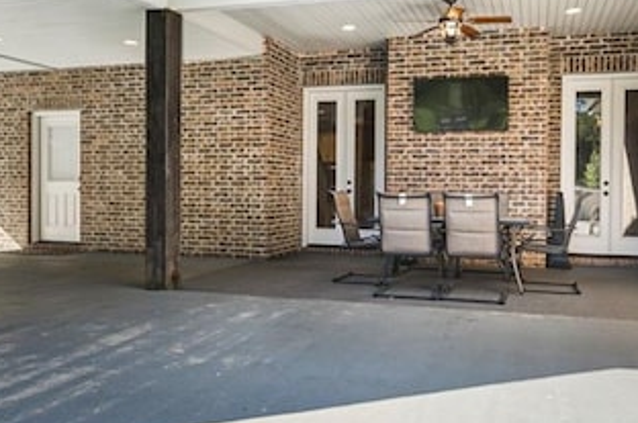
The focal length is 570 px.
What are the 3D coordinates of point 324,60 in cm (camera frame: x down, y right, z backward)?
(-226, 11, -835)

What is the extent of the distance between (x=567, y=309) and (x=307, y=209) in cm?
481

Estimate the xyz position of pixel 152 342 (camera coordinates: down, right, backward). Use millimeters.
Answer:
(844, -1064, -3818)

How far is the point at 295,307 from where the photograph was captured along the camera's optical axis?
478 centimetres

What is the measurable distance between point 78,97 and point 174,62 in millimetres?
4151

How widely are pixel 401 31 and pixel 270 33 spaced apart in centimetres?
171

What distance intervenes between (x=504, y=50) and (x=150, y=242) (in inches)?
191

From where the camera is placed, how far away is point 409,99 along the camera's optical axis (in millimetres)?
7463

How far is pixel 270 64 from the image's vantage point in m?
7.85

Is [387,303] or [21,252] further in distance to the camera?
[21,252]

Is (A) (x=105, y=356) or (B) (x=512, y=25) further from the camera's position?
(B) (x=512, y=25)

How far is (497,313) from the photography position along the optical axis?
4.42 metres

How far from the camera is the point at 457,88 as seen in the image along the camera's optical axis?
7212 mm

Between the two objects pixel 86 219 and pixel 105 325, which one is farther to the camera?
pixel 86 219

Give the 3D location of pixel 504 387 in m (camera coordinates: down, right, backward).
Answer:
(0.89, 0.95, -2.84)

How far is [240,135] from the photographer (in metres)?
7.96

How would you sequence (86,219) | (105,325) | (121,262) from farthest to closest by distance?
(86,219), (121,262), (105,325)

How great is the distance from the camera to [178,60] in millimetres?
5726

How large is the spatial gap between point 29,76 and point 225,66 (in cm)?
363

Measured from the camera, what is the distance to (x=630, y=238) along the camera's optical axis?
279 inches

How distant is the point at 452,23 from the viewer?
5.70 m

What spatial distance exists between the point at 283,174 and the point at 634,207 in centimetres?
480

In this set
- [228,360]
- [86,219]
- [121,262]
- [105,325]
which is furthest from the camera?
[86,219]
